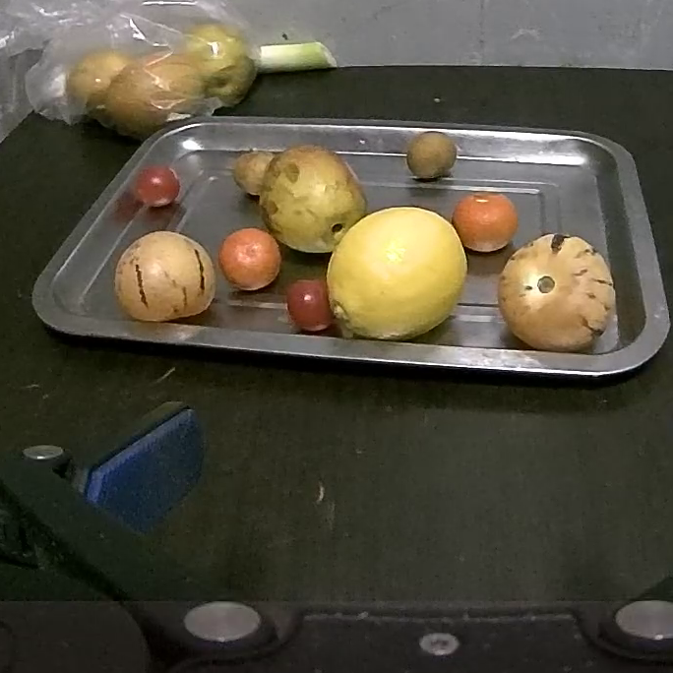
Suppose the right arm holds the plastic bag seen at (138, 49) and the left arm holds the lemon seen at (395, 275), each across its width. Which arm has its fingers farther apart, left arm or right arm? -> right arm
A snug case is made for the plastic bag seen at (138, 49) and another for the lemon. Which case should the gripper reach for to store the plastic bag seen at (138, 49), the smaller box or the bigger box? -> the bigger box
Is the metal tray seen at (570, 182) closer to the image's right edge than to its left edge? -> yes
